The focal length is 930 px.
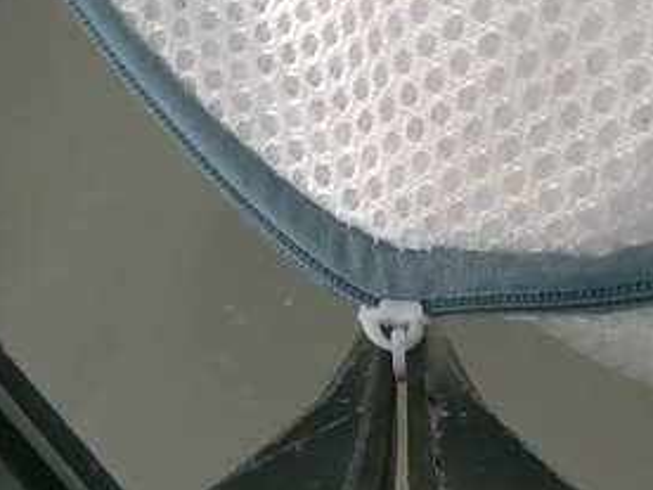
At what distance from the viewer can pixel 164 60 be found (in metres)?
0.12

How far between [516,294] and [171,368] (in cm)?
21.6

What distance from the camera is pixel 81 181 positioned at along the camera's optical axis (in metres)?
0.32

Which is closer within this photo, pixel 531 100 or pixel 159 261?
pixel 531 100

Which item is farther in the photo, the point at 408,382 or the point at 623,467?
the point at 623,467

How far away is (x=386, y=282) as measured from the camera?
113mm

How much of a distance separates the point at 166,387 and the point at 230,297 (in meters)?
0.04

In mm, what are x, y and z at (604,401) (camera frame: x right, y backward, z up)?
(68, -223, -38)

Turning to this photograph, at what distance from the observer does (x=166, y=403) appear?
31.3 centimetres

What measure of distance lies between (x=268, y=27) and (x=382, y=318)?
0.04 m

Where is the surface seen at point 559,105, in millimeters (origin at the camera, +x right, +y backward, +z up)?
(26, -101, 15)

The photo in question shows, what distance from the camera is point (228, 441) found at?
0.30 metres

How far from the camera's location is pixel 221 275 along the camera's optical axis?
0.943ft

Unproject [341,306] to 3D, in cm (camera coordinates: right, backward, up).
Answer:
(0.5, -26.4, -1.7)

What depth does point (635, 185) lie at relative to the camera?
0.329 feet

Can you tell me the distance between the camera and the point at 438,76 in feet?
0.34

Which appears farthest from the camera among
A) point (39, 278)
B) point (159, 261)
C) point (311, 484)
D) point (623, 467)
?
point (39, 278)

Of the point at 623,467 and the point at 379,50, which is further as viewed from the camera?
the point at 623,467

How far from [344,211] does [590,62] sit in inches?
1.39

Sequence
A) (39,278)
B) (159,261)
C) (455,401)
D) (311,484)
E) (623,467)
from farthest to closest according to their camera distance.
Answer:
(39,278) > (159,261) > (623,467) > (455,401) > (311,484)

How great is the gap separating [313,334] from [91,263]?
0.301 feet

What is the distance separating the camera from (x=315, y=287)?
26.8 centimetres
